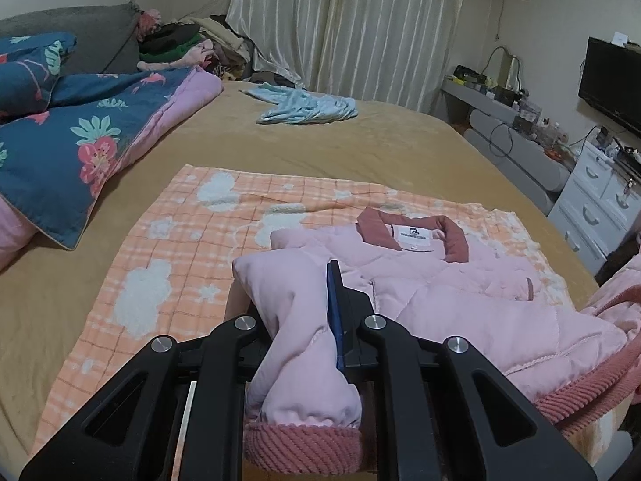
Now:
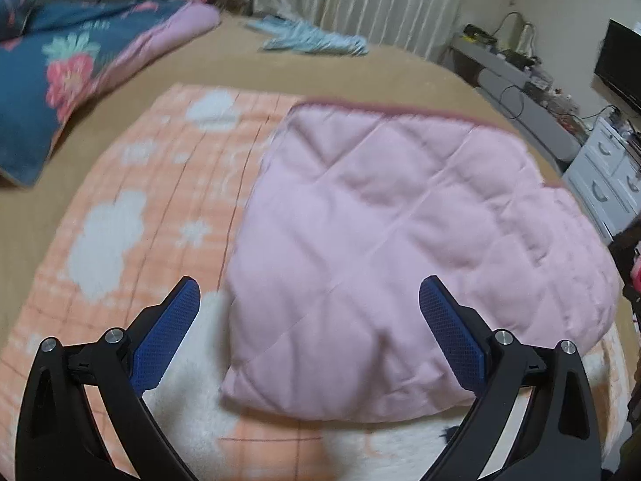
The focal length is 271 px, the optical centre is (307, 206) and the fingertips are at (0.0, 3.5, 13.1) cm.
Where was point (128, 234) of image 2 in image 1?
[160, 293]
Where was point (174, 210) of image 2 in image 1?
[193, 276]
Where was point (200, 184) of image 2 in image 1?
[211, 257]
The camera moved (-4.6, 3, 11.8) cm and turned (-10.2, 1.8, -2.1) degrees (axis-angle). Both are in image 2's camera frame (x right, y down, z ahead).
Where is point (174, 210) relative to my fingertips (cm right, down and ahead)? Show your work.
In image 1: (193, 276)
Lens distortion: too large to triangulate
Depth by eye: about 28.0 cm
Right of the camera: about -15.1 cm
Down from the camera: about 0.5 cm
From the fingertips = (right, down, depth) - fingertips = (-15.1, 0.5, 28.0) - (0.0, 3.5, 13.1) = (-15.1, -3.0, 14.9) cm
Between the fingers? no
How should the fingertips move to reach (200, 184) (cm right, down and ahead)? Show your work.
In image 1: (211, 257)
Lens distortion: too large to triangulate
Depth by eye: about 31.4 cm
Right of the camera: about -13.2 cm
Down from the camera: about -2.6 cm
From the fingertips = (right, down, depth) - fingertips = (-13.2, -2.6, 31.4) - (0.0, 3.5, 13.1) = (-13.2, -6.1, 18.3) cm
Between the fingers? no
